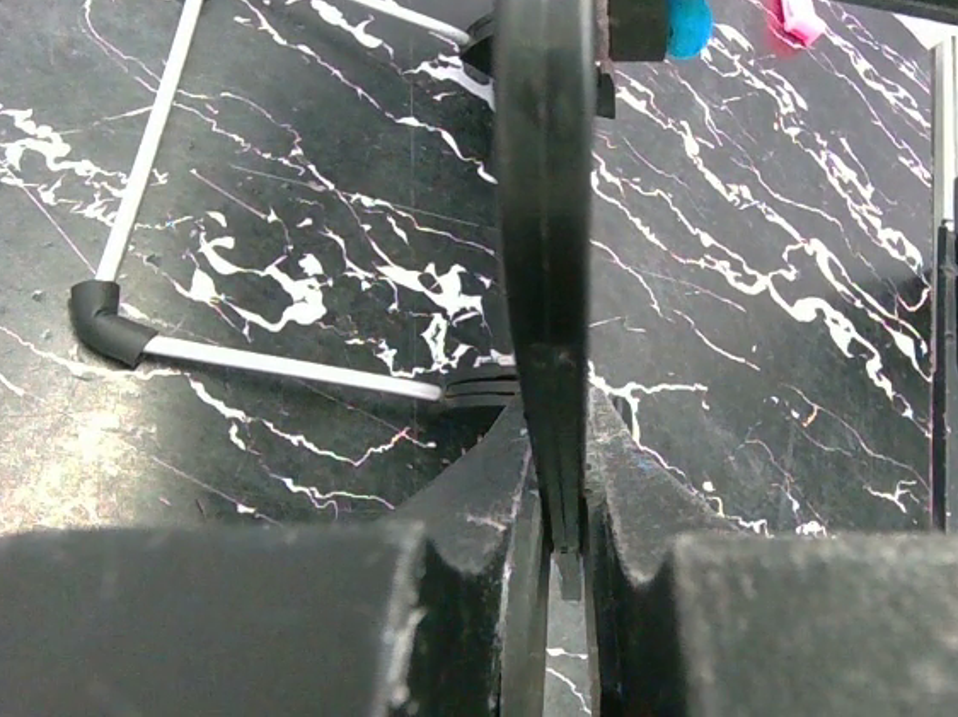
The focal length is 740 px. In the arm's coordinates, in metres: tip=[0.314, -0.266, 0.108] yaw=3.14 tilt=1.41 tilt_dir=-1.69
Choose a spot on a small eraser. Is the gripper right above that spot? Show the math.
Small eraser: at (803, 26)
Where the gripper would land: (382, 505)
Error right in the image ~ 0.242 m
Error up in the image ~ 0.356 m
Image right, in the arm's axes = (cos(yaw), sin(yaw)) = (cos(3.14), sin(3.14)) = (-1.000, 0.002)
Image up, in the arm's axes = (-sin(yaw), cos(yaw)) = (-0.002, -1.000)
Move = error right * image right + error up * image up = 0.242 * (-1.000, 0.002) + 0.356 * (-0.002, -1.000) = (-0.243, -0.356) m
New position = tip + move = (0.314, -0.266) + (-0.243, -0.356) = (0.071, -0.622) m
Length of the move = sqrt((-0.243)**2 + (-0.356)**2) = 0.431 m
Lined up (within 0.02 m)? 0.431 >= 0.02, so no
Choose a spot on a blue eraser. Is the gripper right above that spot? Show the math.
Blue eraser: at (692, 19)
Where the gripper would land: (382, 505)
Error right in the image ~ 0.010 m
Error up in the image ~ 0.086 m
Image right, in the arm's axes = (cos(yaw), sin(yaw)) = (cos(3.14), sin(3.14)) = (-1.000, 0.002)
Image up, in the arm's axes = (-sin(yaw), cos(yaw)) = (-0.002, -1.000)
Move = error right * image right + error up * image up = 0.010 * (-1.000, 0.002) + 0.086 * (-0.002, -1.000) = (-0.010, -0.086) m
New position = tip + move = (0.314, -0.266) + (-0.010, -0.086) = (0.304, -0.352) m
Length of the move = sqrt((-0.010)**2 + (-0.086)**2) = 0.087 m
Lined up (within 0.02 m)? 0.087 >= 0.02, so no
